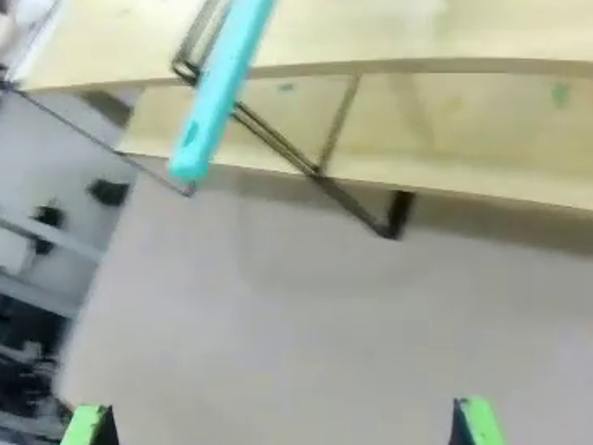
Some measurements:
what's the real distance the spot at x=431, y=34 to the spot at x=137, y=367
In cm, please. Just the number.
74
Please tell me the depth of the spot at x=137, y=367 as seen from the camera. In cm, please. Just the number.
90
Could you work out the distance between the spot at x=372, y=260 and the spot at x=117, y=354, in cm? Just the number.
49
